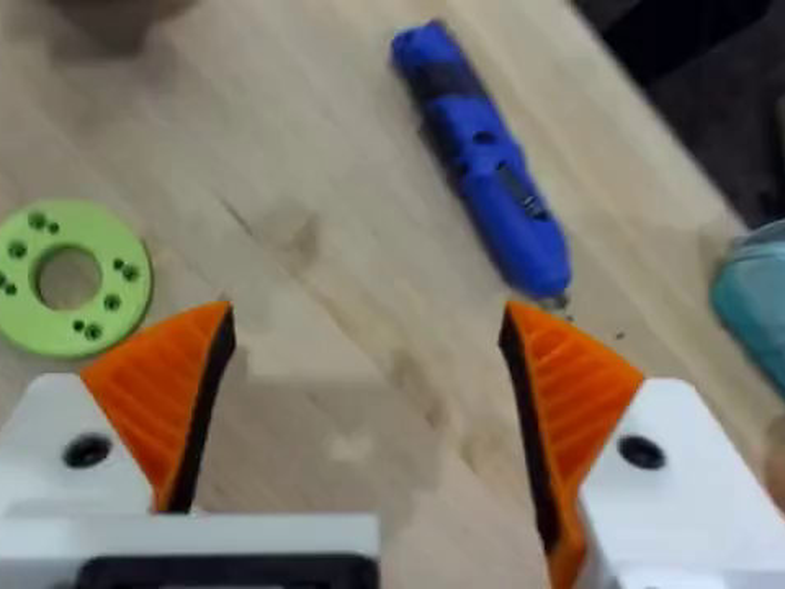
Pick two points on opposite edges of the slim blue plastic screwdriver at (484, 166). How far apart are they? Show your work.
True size ~ 4.8 cm
Opposite edges: (452, 183), (520, 148)
Size in pixels = sqrt((520 - 452)**2 + (183 - 148)**2) = 76 px
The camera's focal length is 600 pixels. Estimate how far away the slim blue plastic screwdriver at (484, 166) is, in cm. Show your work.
Distance = focal length * true size / size in pixels = 600 * 4.8 / 76 = 37.9 cm
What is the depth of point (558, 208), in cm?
43.8
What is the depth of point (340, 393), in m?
0.380
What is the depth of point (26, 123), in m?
0.346
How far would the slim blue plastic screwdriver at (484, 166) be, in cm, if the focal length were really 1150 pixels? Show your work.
Distance = focal length * true size / size in pixels = 1150 * 4.8 / 76 = 72.6 cm
